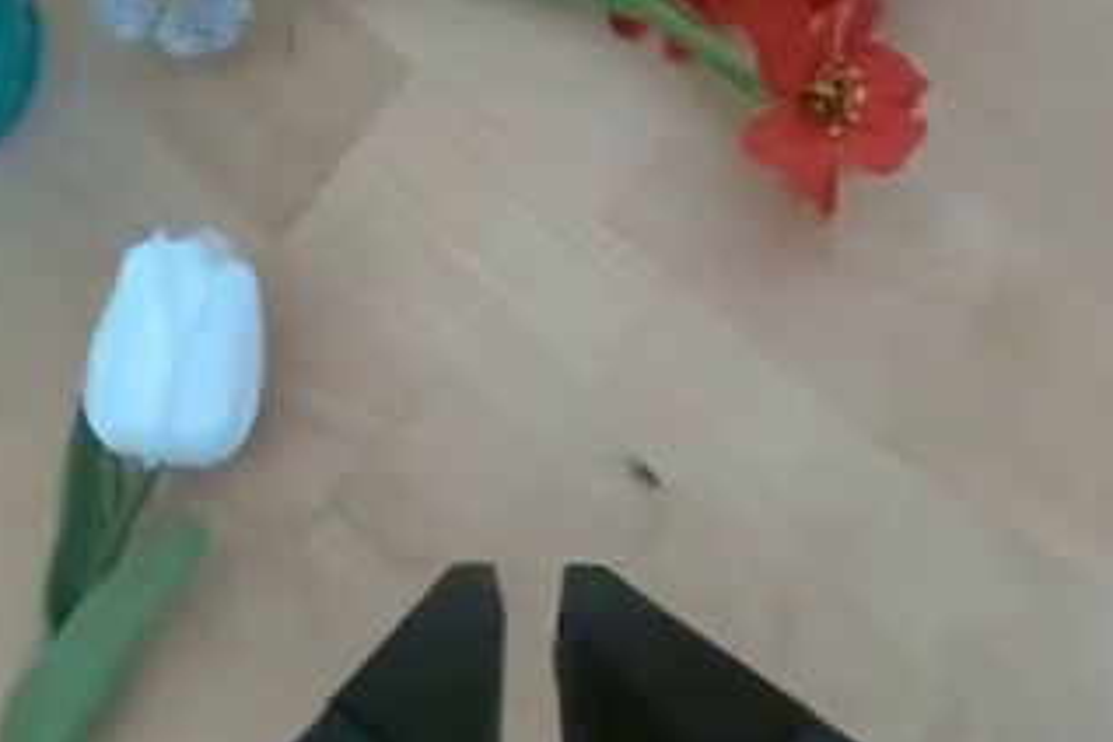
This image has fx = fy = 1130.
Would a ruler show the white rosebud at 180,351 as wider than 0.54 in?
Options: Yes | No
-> Yes
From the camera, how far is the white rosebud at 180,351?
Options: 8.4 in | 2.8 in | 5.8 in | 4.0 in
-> 8.4 in
